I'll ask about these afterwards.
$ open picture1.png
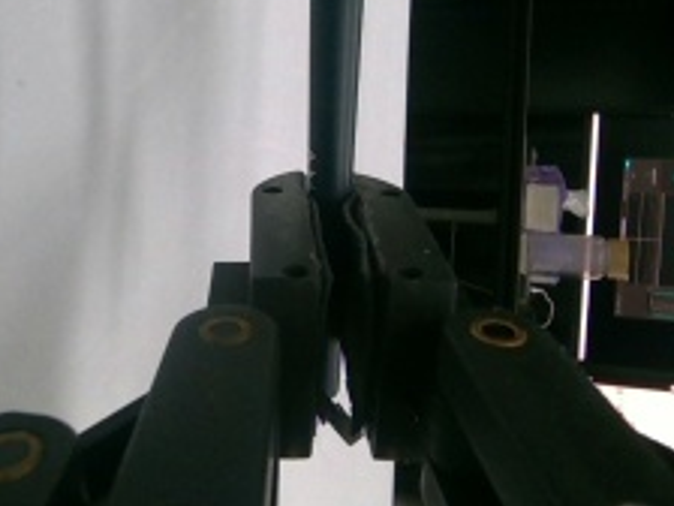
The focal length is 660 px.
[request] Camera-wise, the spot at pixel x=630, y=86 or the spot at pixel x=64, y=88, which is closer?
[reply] The spot at pixel x=64, y=88
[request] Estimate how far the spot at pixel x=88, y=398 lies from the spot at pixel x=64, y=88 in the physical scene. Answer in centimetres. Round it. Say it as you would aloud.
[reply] Six centimetres
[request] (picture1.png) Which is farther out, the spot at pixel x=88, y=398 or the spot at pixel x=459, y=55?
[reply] The spot at pixel x=459, y=55
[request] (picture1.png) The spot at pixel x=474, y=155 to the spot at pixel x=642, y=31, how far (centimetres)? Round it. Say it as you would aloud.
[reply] Fifty centimetres
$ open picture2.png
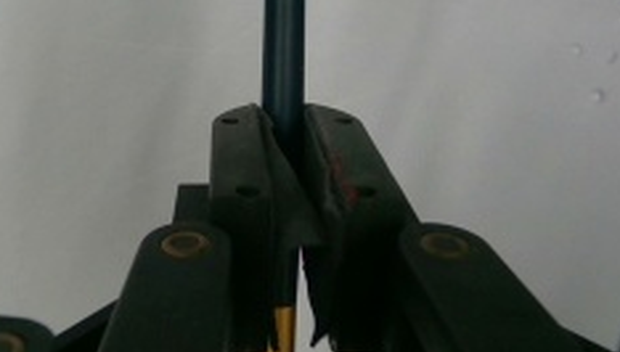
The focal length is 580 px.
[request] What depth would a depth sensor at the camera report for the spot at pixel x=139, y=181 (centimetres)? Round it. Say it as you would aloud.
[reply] Eighteen centimetres
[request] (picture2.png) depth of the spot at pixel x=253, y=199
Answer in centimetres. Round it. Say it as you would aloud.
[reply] Eight centimetres
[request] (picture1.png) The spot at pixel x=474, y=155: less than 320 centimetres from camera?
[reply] Yes
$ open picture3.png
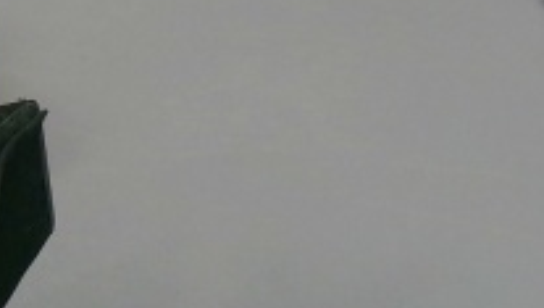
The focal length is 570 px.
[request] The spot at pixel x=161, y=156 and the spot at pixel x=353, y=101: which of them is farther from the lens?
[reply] The spot at pixel x=353, y=101
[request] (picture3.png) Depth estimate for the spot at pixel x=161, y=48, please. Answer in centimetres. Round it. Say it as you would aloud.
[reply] Twenty-nine centimetres
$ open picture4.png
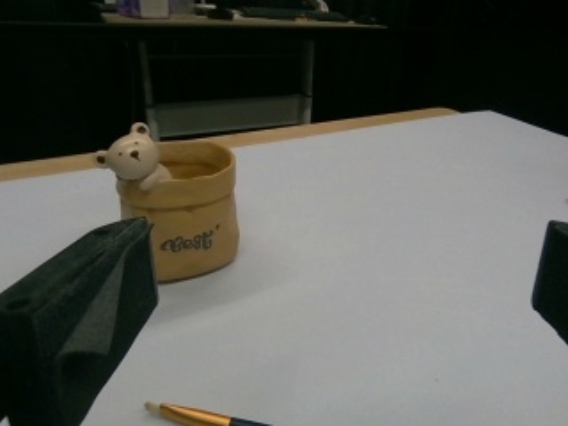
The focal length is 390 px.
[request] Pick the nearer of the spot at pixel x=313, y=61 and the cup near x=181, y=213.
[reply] The cup near x=181, y=213
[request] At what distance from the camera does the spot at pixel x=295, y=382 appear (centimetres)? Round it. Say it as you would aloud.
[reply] Twenty-one centimetres
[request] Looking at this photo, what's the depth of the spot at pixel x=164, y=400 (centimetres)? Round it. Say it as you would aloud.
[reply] Twenty centimetres
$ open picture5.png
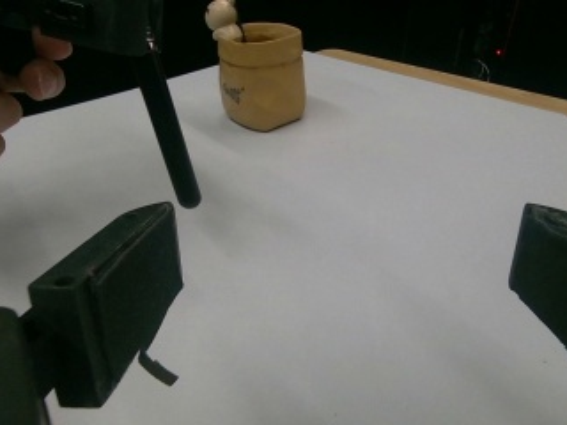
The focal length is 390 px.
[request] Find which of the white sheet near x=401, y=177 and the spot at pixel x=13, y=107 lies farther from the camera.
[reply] The white sheet near x=401, y=177
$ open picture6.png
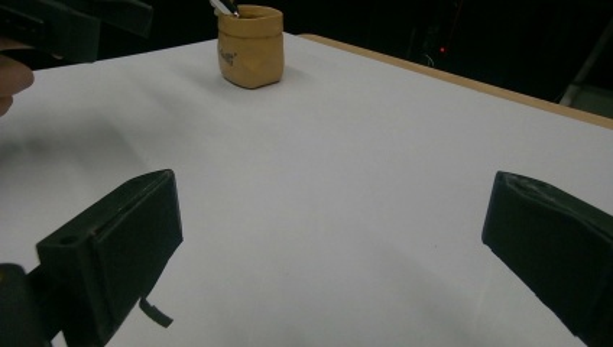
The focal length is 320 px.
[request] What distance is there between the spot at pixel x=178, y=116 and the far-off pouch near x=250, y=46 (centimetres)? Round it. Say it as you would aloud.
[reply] Eleven centimetres
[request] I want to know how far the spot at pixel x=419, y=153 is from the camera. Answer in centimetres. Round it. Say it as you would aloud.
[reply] Twenty-seven centimetres
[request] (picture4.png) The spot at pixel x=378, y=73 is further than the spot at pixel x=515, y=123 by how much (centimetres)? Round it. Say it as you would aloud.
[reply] One hundred eleven centimetres
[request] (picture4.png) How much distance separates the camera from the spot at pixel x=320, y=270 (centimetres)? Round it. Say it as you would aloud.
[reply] Twenty-nine centimetres
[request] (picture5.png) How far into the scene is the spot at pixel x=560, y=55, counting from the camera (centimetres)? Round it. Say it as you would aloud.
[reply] One hundred thirty-three centimetres
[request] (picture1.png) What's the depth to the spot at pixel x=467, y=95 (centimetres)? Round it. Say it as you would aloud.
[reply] One hundred sixty-six centimetres
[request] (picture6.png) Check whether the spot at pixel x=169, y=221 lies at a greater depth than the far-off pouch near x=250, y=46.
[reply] No
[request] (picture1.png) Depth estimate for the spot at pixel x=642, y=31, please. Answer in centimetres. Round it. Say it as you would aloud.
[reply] One hundred sixty-five centimetres
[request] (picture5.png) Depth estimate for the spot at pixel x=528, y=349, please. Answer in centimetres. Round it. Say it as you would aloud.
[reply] Sixteen centimetres
